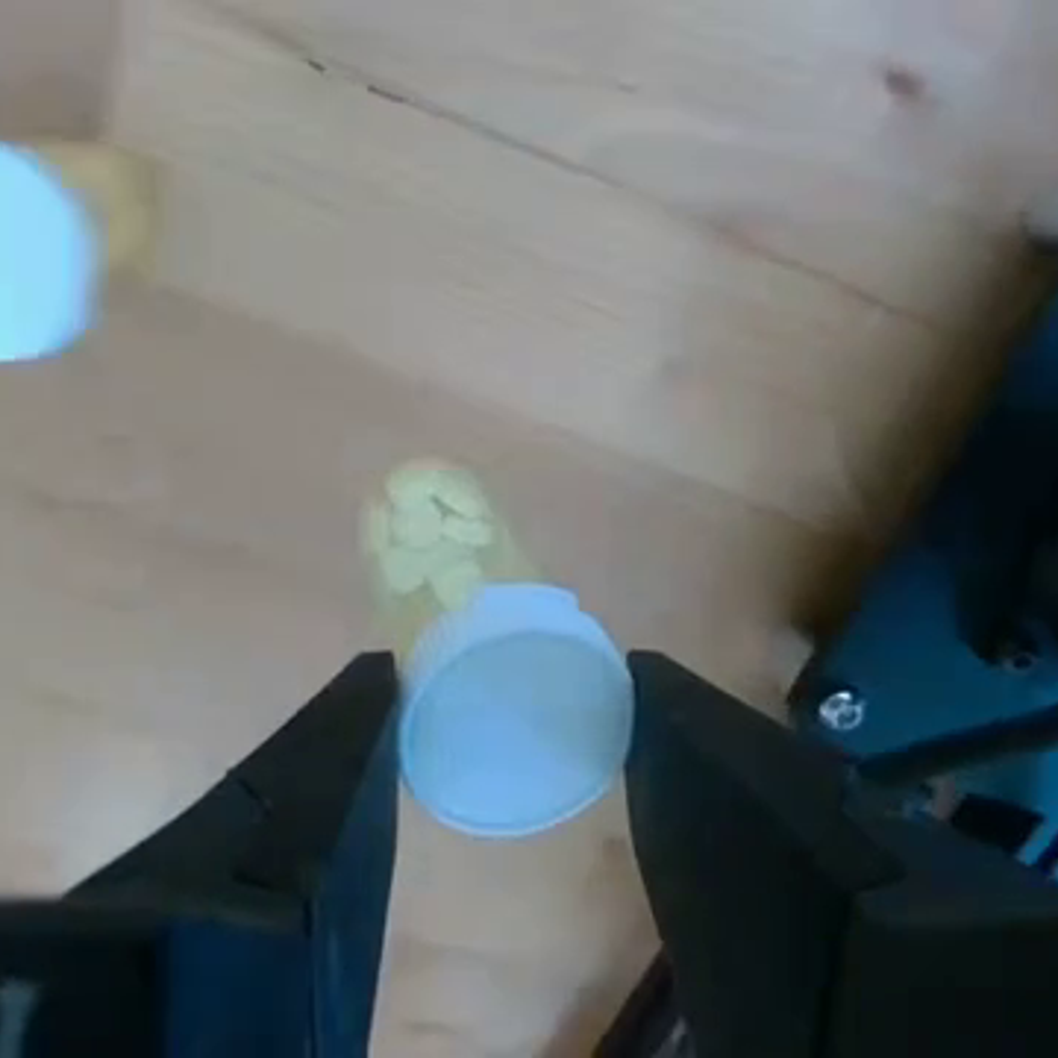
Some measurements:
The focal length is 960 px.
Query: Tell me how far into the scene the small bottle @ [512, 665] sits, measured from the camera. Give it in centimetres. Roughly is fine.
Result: 10 centimetres
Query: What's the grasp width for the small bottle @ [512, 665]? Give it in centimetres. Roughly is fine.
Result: 2 centimetres
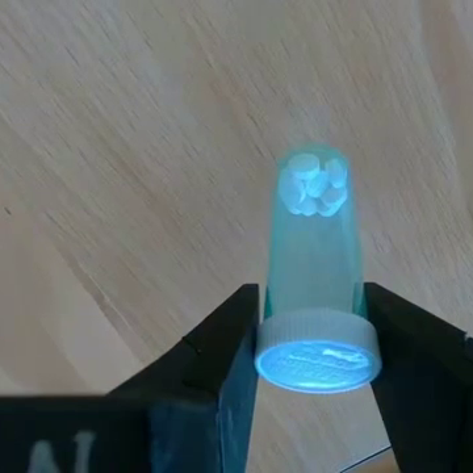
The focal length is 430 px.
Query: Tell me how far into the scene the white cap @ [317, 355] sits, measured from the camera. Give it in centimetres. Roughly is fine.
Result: 8 centimetres
